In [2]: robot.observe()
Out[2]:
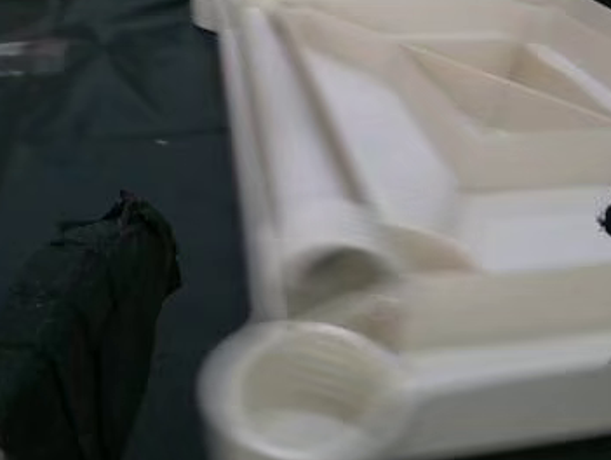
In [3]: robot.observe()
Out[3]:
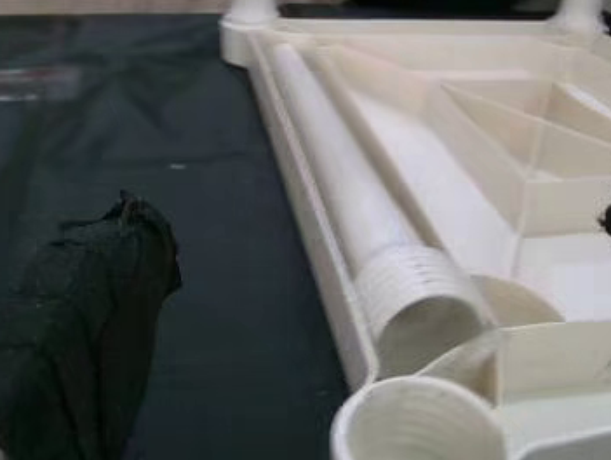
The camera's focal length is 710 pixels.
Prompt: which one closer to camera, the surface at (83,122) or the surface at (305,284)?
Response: surface at (305,284)

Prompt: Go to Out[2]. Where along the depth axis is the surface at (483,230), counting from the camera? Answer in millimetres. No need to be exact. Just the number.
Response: 333

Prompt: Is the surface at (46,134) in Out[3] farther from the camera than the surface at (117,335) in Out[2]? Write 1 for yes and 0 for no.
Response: 1

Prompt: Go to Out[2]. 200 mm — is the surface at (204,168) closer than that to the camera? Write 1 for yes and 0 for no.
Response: 0

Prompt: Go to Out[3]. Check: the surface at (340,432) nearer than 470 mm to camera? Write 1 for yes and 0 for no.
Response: 1

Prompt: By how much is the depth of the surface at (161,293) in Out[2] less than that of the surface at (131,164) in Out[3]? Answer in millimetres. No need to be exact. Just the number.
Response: 344

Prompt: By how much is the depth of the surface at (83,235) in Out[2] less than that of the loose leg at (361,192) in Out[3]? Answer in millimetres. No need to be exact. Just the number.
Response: 256

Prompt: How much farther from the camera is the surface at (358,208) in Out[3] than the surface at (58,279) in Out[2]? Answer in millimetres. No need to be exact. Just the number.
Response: 253

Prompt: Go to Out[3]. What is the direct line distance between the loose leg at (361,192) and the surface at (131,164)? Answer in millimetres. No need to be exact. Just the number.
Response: 170

